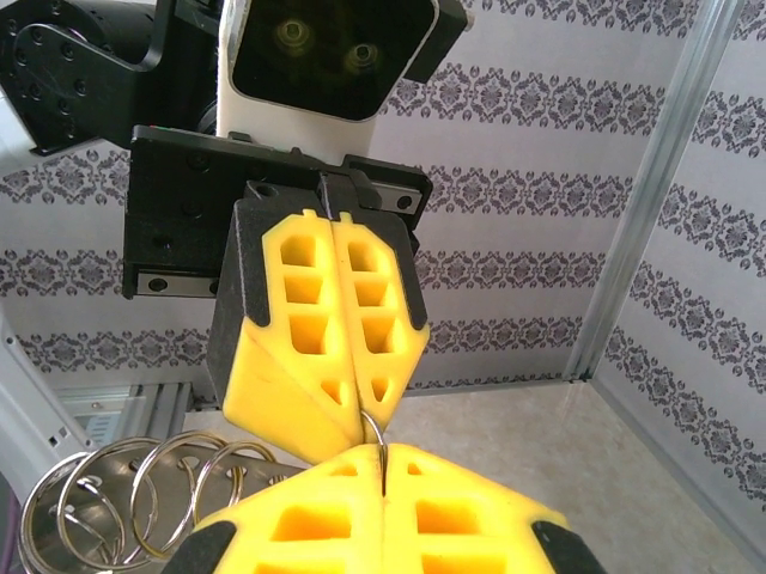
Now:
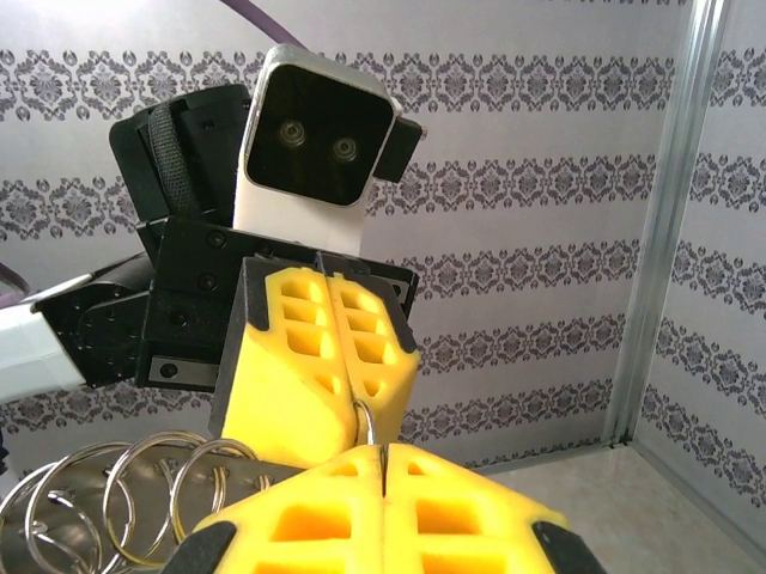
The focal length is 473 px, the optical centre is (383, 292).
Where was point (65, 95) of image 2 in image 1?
out of view
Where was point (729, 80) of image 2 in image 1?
[758, 11]
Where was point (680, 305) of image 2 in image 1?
[661, 249]
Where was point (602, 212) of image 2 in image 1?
[601, 143]
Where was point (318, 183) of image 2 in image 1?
moved
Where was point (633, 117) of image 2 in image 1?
[651, 43]
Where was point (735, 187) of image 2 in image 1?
[740, 129]
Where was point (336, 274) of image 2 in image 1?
moved
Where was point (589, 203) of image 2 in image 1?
[589, 132]
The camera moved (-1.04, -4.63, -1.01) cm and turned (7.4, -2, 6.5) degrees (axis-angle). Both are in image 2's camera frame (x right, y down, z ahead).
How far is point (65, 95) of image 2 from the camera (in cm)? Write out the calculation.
Same point in image 1: out of view, so can't triangulate
Estimated depth: about 51.8 cm
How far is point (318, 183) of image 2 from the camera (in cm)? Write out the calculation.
Same point in image 1: it moved, so can't triangulate
Estimated depth: about 16.3 cm
